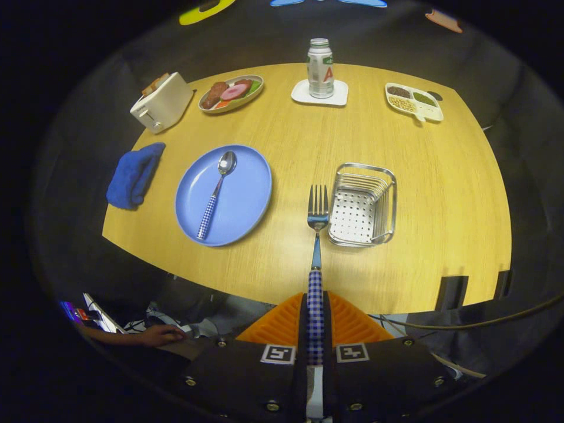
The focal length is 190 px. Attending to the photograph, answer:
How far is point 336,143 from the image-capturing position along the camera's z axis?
345mm

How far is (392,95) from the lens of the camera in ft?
1.141

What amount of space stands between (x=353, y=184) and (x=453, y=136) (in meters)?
0.354

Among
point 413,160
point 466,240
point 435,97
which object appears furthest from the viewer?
point 435,97

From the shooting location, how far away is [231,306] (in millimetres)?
941

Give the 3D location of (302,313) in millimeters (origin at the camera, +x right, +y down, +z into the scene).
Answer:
(11, 74, 106)

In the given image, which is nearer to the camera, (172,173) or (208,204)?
(208,204)

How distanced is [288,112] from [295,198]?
0.259 metres

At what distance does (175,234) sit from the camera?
1.170 feet

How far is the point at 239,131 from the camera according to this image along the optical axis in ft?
1.344

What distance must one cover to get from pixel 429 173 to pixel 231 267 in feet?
1.363

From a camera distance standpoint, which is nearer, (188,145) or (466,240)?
(466,240)

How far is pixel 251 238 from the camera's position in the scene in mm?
317

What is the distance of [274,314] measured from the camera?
106 mm

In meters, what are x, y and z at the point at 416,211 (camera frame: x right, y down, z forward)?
(0.224, -0.003, 0.268)

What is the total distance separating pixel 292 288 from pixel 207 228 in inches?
7.49

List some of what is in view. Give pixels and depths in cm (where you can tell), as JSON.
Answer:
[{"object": "spoon", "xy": [217, 192], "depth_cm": 35.0}, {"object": "blue plate", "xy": [245, 200], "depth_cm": 33.6}, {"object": "wire cutlery holder", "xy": [363, 204]}, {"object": "fork", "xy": [317, 235]}]

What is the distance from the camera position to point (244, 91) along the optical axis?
0.435 m
